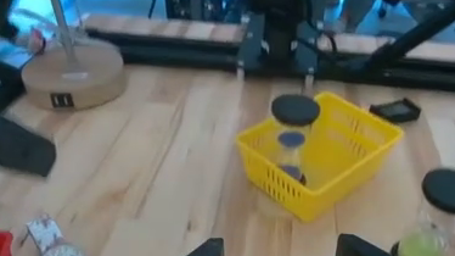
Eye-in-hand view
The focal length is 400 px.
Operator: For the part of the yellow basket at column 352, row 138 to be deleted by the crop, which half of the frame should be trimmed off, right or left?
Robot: right
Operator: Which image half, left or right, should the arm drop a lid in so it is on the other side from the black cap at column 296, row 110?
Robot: left
